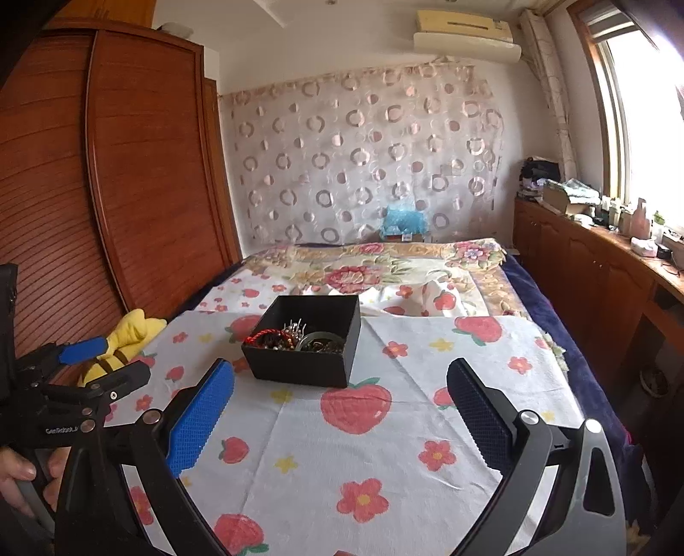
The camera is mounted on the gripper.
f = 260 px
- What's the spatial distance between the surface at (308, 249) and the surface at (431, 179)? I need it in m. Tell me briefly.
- It's about 1.15 m.
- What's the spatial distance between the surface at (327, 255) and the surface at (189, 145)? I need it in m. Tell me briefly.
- It's about 0.97 m.
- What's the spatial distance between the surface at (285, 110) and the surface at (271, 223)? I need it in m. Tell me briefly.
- It's about 1.02 m.
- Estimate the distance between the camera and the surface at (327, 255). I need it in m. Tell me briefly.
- It's about 1.47 m away.
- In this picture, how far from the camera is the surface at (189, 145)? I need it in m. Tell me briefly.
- 1.00 m or so.
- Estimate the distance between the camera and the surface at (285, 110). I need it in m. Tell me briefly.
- About 1.77 m from the camera.
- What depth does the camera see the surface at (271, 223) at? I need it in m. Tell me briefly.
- 2.27 m.
